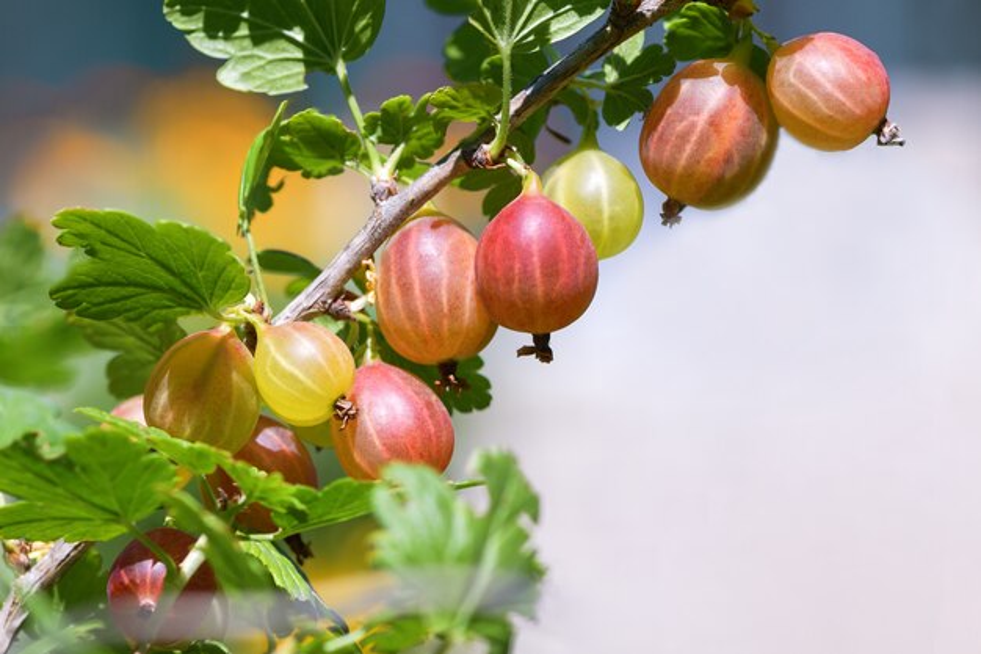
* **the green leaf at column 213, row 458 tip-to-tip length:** 3.3 centimetres
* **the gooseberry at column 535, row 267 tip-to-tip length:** 2.8 centimetres
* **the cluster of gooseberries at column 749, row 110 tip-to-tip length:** 4.1 centimetres
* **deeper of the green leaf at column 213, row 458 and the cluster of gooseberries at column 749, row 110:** the cluster of gooseberries
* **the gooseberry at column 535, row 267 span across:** 1.8 centimetres
